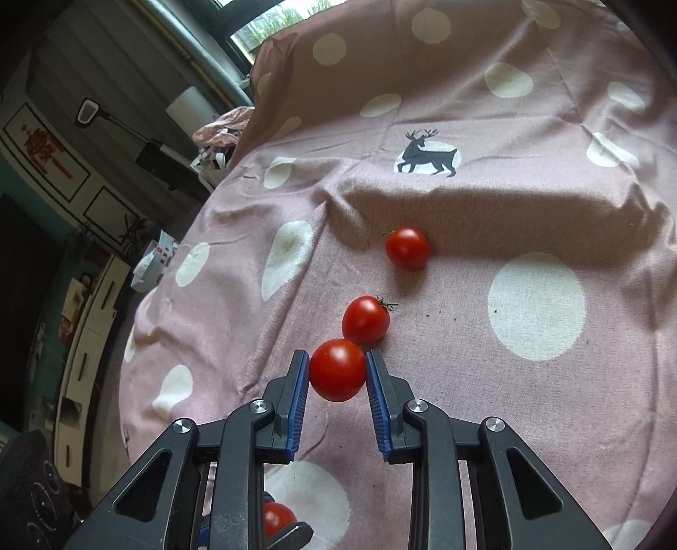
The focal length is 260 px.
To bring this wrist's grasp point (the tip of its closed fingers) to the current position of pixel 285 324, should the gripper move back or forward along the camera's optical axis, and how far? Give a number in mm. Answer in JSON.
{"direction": "forward", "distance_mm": 38}

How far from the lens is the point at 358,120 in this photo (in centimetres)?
31.9

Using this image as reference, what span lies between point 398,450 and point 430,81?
1.363ft

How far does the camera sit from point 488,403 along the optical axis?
0.360 feet

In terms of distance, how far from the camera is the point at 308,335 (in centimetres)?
17.1

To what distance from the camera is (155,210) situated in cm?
164.1

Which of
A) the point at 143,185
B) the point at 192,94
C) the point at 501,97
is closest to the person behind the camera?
the point at 501,97

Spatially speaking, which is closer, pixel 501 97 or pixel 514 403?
pixel 514 403

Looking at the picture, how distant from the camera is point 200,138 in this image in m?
0.502

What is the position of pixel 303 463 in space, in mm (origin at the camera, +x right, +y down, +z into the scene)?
(-21, 107, 135)

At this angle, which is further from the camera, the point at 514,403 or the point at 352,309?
the point at 352,309

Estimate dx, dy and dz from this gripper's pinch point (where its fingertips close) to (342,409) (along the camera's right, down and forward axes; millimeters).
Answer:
(1, 34, 15)

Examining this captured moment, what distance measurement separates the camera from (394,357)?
14.8 cm

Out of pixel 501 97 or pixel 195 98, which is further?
pixel 195 98

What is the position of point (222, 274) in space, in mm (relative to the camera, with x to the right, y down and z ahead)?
(-124, -17, 262)

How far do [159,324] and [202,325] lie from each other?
91mm

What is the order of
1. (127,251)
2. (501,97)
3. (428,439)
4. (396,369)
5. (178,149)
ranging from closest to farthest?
(428,439) → (396,369) → (501,97) → (178,149) → (127,251)

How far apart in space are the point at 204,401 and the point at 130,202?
86.49 inches

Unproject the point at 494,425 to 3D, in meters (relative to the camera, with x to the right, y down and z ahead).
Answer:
(0.050, 0.044, 0.065)

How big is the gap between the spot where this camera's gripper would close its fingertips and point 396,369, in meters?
0.037

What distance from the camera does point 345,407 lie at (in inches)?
5.68

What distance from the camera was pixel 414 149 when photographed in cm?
23.1

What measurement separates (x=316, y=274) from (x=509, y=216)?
0.137 m

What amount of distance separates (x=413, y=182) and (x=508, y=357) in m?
0.132

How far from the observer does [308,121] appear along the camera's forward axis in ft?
1.304

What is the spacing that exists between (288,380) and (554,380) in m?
0.133

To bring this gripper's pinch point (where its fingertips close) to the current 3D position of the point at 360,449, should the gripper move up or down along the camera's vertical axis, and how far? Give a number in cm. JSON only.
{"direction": "down", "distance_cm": 5.3}
